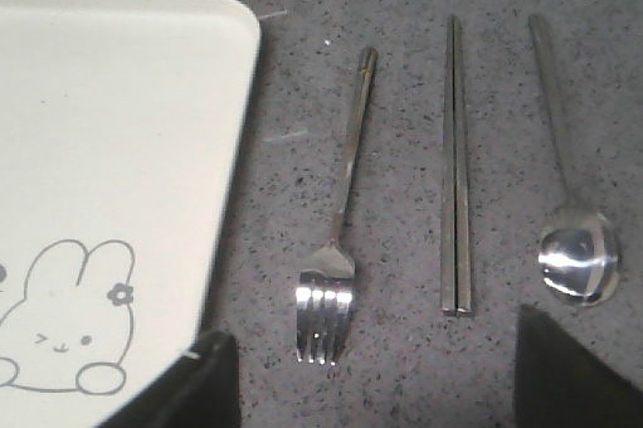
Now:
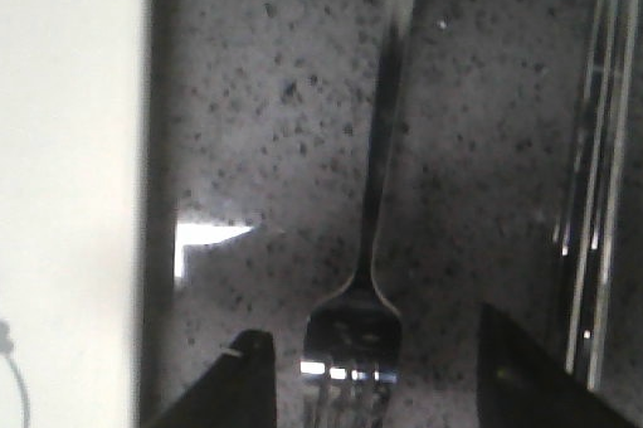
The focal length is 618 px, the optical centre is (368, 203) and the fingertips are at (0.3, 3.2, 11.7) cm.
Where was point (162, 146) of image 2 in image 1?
[234, 204]
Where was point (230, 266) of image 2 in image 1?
[261, 259]
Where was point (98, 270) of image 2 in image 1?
[190, 259]
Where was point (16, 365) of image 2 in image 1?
[132, 309]
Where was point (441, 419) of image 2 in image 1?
[382, 342]
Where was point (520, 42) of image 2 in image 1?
[412, 159]
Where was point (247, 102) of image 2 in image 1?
[278, 186]
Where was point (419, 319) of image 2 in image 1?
[366, 284]
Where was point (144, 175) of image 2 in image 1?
[224, 207]
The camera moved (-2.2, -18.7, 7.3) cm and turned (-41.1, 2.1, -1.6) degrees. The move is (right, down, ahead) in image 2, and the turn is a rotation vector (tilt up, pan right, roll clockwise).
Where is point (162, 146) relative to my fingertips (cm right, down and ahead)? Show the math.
In image 1: (234, 204)
Lens distortion: small
Corrected for the turn = (234, 204) rotated by (41.1, -2.1, 1.6) degrees = (168, -344)
Shift in y = -344 - 146 = -490 px
Pixels from centre = -344 - 203 = -547 px
Depth = (focal length × move down - pixels from centre × move ahead) / shift = (618 × (-18.7) - (-547) × 7.3) / (-490) = (-11556.6 - (-3993.1)) / (-490) = -7563.5 / (-490) = 15.4 cm
Right of the camera = (x - centre x) × depth / focal length = (162 - 368) × 15.4 / 618 = -5.1 cm
Down from the camera = (y - centre y) × depth / focal length = (146 - 203) × 15.4 / 618 = -1.4 cm
Offset = (right, down, depth) - fingertips = (-5.1, -1.4, 15.4) - (0.3, 3.2, 11.7) = (-5.4, -4.6, 3.7) cm
Would closing now pinch that exact spot? no
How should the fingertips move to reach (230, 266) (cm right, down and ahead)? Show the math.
In image 1: (261, 259)
Lens distortion: small
Corrected for the turn = (261, 259) rotated by (41.1, -2.1, 1.6) degrees = (214, -251)
Shift in y = -251 - 266 = -517 px
Pixels from centre = -251 - 203 = -454 px
Depth = (focal length × move down - pixels from centre × move ahead) / shift = (618 × (-18.7) - (-454) × 7.3) / (-517) = (-11556.6 - (-3314.2)) / (-517) = -8242.4 / (-517) = 15.9 cm
Right of the camera = (x - centre x) × depth / focal length = (230 - 368) × 15.9 / 618 = -3.6 cm
Down from the camera = (y - centre y) × depth / focal length = (266 - 203) × 15.9 / 618 = 1.6 cm
Offset = (right, down, depth) - fingertips = (-3.6, 1.6, 15.9) - (0.3, 3.2, 11.7) = (-3.9, -1.6, 4.2) cm
Would closing now pinch that exact spot? no
